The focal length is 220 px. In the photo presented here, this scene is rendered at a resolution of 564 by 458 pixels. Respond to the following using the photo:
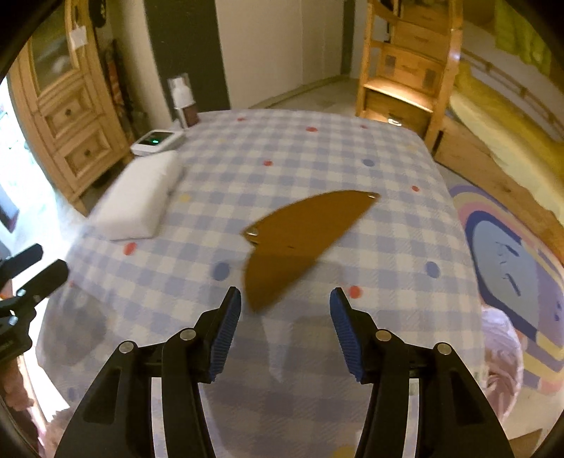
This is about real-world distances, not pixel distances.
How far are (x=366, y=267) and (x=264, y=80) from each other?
4.796 feet

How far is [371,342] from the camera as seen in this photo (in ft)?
0.240

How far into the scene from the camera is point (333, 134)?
10.22 inches

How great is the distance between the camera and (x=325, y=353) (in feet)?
0.381

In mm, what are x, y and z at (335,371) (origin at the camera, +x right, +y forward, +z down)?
(30, 109, 78)

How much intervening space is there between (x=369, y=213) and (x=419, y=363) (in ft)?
0.450

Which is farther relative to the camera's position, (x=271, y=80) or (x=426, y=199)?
(x=271, y=80)

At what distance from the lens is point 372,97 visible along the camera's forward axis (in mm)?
1028

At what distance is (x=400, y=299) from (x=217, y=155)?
0.239m

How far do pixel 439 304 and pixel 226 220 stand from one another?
0.183 meters

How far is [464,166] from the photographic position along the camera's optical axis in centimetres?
82.1

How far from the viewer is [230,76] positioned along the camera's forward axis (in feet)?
3.050

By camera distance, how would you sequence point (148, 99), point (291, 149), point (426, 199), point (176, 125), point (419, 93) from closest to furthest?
point (426, 199)
point (291, 149)
point (176, 125)
point (148, 99)
point (419, 93)

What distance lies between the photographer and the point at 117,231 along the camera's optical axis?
0.525 ft

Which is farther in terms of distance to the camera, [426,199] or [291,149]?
[291,149]

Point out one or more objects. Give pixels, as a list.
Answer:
- pale bag-lined bin [502,352]

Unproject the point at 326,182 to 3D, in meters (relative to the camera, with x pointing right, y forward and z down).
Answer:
(0.040, 0.202, -0.055)

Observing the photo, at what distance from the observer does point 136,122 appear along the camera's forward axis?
3.013 feet
